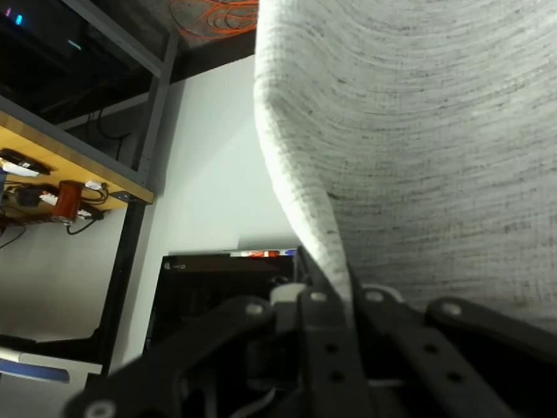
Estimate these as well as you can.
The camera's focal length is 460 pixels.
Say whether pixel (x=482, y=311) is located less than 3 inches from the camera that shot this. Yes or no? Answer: No.
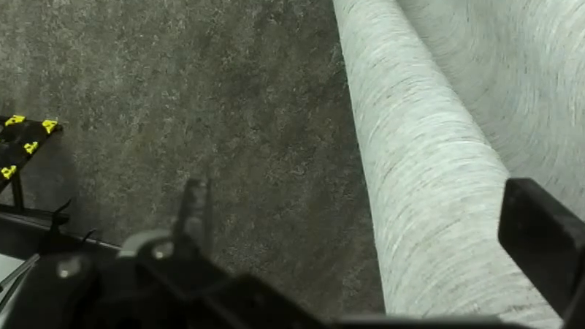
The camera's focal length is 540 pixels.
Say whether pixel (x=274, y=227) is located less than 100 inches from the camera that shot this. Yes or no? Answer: Yes.
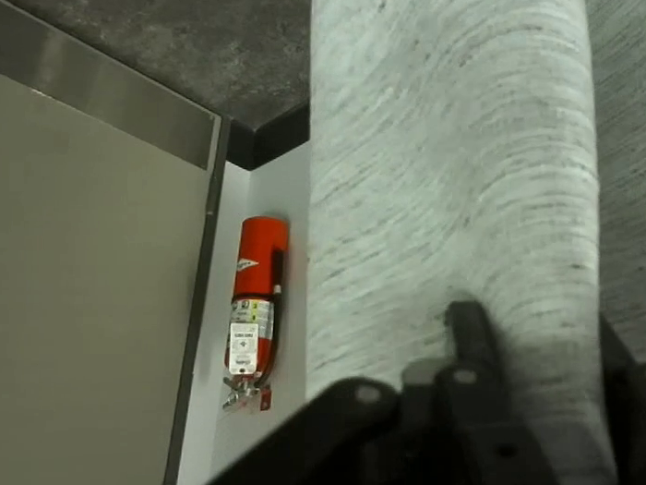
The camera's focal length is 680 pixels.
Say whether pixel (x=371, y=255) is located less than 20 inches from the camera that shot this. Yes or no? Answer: Yes.
